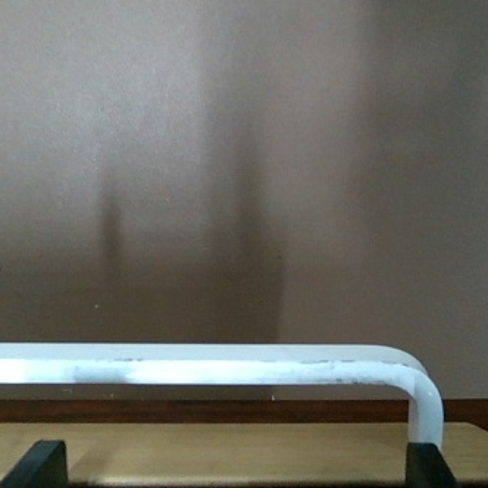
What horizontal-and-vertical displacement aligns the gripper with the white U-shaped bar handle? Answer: 0.9 inches left / 1.1 inches up
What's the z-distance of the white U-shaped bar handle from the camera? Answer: 6.3 inches
